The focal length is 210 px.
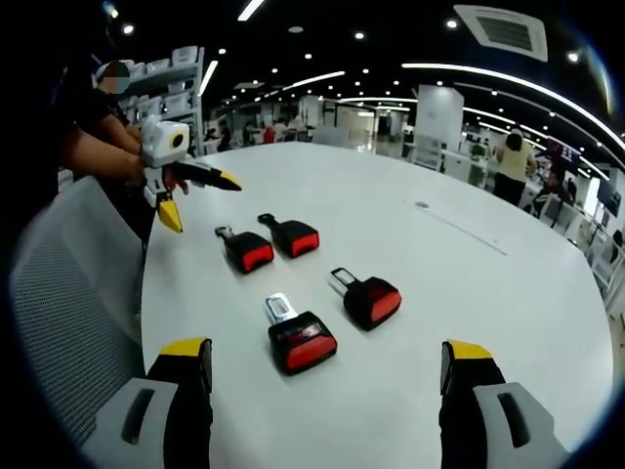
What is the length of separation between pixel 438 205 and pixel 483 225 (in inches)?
5.62

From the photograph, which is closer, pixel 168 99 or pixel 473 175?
pixel 168 99

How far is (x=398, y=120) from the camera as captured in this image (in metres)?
5.083

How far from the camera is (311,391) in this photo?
141mm

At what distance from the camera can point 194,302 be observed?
0.214 metres

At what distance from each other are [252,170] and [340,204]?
0.487 metres

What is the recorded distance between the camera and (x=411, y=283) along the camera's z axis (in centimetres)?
25.3

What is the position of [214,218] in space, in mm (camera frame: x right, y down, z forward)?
(-227, -52, 406)

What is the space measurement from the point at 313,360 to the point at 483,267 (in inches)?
12.63

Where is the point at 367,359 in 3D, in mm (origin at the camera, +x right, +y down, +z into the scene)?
(45, 108, 167)

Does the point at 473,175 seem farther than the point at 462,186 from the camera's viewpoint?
Yes

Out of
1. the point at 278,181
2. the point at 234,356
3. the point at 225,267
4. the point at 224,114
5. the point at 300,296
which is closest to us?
the point at 234,356

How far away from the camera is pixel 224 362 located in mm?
155

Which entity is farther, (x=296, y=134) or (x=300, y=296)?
(x=296, y=134)

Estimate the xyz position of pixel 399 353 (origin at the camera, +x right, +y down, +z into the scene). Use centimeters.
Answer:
(7.8, 10.7, 17.0)

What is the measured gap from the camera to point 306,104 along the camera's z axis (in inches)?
207.66

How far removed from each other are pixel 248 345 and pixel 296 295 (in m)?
0.083

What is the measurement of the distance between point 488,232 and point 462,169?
9.393ft

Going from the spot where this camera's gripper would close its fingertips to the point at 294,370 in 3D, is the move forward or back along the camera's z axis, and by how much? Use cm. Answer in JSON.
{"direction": "forward", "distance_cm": 2.4}

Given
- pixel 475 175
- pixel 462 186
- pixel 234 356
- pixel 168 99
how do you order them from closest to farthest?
1. pixel 234 356
2. pixel 462 186
3. pixel 168 99
4. pixel 475 175

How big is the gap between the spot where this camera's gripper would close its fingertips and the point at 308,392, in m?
0.066

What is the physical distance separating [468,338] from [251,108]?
7.096 metres

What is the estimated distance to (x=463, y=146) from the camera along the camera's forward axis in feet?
11.753

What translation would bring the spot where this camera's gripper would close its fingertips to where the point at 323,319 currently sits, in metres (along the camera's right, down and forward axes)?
(0.000, 0.020, 0.082)

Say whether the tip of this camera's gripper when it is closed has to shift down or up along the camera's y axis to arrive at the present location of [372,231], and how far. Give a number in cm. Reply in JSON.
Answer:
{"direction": "up", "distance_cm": 8.3}

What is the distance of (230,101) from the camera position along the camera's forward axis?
4947 mm

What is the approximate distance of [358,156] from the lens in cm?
109.0
